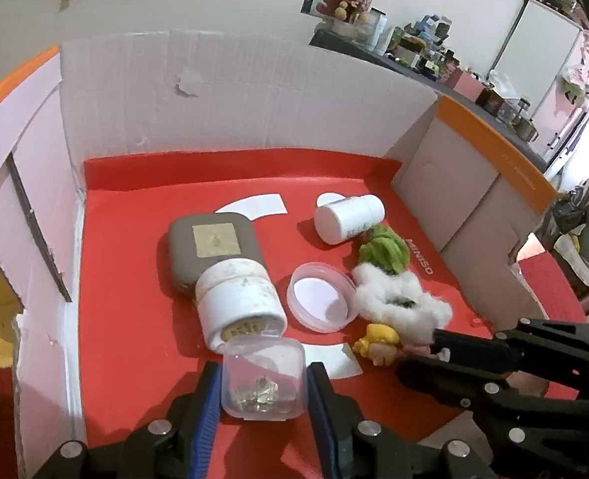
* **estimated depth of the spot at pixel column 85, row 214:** 16.2 centimeters
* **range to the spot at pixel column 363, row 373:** 14.3 centimeters
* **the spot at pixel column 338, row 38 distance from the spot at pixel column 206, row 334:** 119.0 centimeters
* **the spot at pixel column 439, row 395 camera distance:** 11.1 centimeters
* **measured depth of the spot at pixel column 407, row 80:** 20.5 centimeters
